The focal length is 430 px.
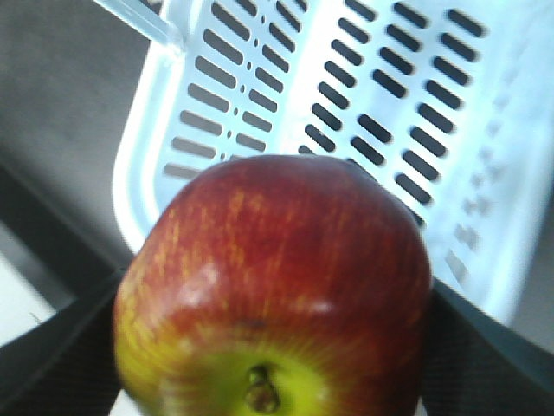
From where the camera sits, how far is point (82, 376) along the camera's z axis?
3.52 inches

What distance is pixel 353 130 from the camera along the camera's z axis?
0.334 m

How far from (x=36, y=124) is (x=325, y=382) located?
1.651ft

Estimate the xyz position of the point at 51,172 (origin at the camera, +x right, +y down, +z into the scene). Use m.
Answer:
(-0.238, -0.023, 0.461)

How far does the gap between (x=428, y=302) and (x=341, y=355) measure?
3.0cm

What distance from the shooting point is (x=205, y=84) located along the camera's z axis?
0.255 m

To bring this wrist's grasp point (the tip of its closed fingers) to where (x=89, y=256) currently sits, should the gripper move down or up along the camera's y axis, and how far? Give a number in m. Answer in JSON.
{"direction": "down", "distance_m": 0.029}

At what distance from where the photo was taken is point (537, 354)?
80 millimetres

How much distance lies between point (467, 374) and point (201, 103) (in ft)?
0.676

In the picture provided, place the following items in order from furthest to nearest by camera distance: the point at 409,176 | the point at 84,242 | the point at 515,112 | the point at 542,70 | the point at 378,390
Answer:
the point at 84,242
the point at 409,176
the point at 515,112
the point at 542,70
the point at 378,390

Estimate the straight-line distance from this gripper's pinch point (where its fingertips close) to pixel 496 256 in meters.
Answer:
0.103

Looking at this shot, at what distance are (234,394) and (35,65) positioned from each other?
0.532m

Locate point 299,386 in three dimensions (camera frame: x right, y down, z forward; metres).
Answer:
(0.005, 0.038, 0.085)

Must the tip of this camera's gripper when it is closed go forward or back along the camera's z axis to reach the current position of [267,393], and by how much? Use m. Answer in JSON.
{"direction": "back", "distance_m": 0.035}

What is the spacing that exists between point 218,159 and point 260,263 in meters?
0.200

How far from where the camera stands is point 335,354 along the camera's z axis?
0.265ft

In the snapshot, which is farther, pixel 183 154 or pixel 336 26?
pixel 336 26

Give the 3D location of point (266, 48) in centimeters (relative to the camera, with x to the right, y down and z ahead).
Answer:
(-0.7, -10.7, 31.9)

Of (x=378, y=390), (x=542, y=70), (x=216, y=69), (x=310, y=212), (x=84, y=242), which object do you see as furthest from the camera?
(x=84, y=242)

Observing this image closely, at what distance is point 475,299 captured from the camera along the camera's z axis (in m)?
0.176

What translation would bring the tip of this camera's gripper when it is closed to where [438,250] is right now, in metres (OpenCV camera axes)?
(0.112, 0.009, 0.176)

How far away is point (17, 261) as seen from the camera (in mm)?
396

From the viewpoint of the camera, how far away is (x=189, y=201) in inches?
3.82

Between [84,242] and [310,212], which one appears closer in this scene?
[310,212]

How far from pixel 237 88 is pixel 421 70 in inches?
5.52

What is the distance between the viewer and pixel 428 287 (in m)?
0.100

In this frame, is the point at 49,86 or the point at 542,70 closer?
the point at 542,70
